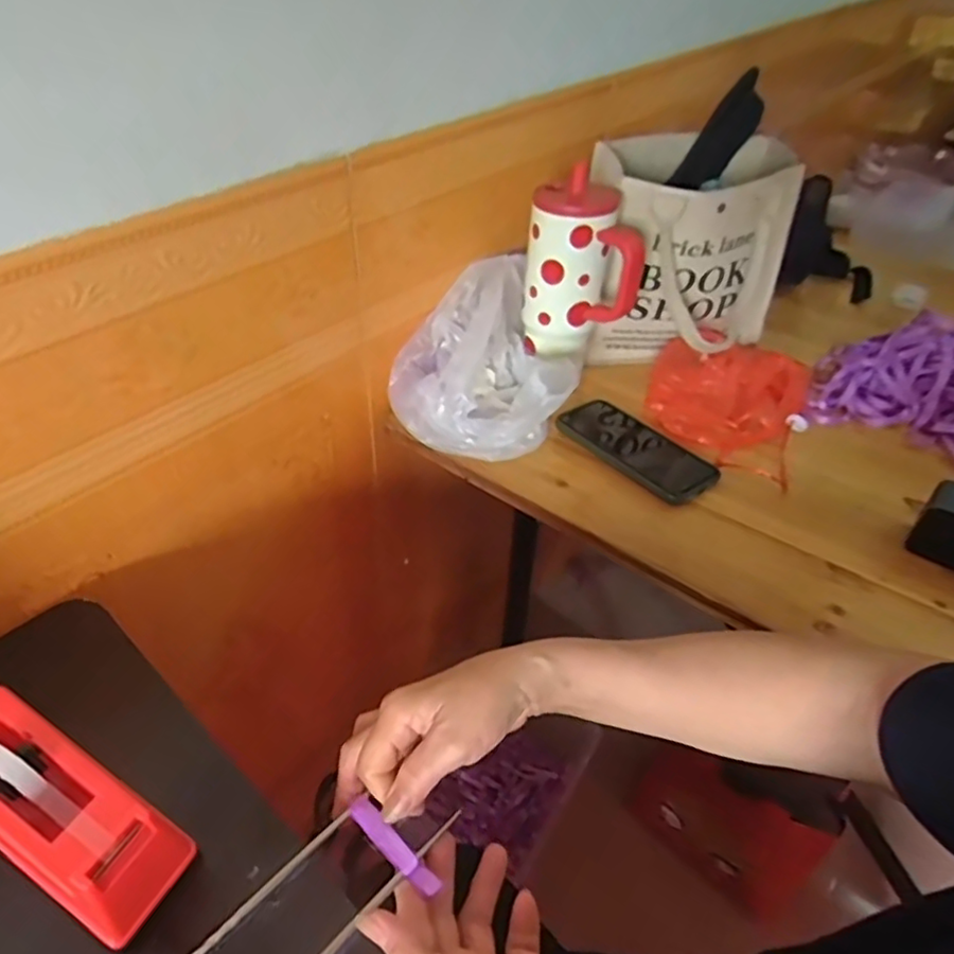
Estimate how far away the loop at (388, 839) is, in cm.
38.1
